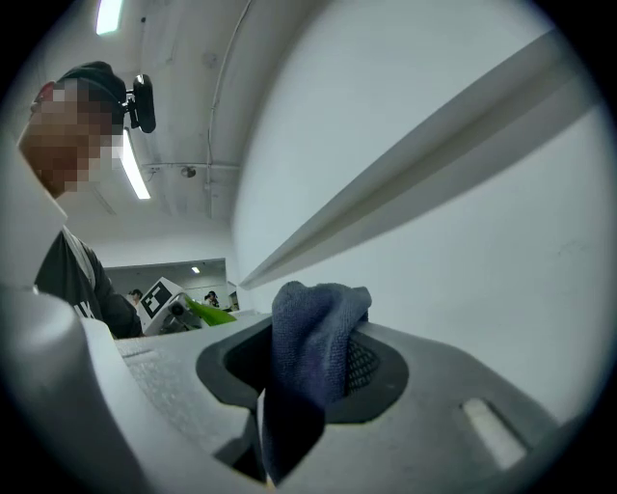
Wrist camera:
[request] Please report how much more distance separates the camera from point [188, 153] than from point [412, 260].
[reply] 118.6 cm
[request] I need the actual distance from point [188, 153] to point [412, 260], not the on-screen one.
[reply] 278.4 cm
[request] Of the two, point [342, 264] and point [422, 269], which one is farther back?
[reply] point [342, 264]
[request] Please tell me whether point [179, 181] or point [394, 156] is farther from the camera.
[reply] point [179, 181]
